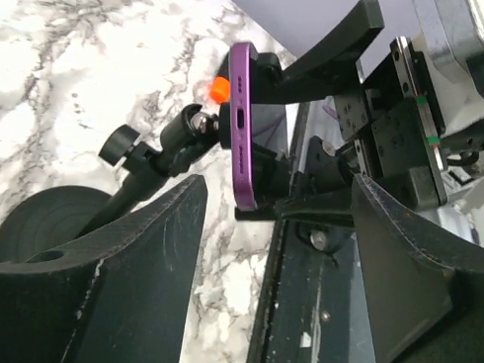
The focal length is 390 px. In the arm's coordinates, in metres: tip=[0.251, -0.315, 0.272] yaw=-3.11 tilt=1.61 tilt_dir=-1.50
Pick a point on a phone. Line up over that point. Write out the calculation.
Phone: at (259, 125)
Going straight down, the gripper lands at: (69, 334)
Offset right in the image ≈ -0.003 m
Offset up in the image ≈ 0.041 m
Image right, in the arm's axes = (cos(yaw), sin(yaw)) = (cos(-3.11), sin(-3.11)) = (-1.000, -0.032)
Image up, in the arm's axes = (-sin(yaw), cos(yaw)) = (0.032, -1.000)
Move = offset right × image right + offset up × image up = -0.003 × (-1.000, -0.032) + 0.041 × (0.032, -1.000) = (0.004, -0.041) m
Goal = tip + move = (0.251, -0.315) + (0.004, -0.041) = (0.255, -0.356) m
Length of the move = √(0.004² + (-0.041)²) = 0.041 m
Lined up already (within 0.02 m)? 0.041 ≥ 0.02, so no
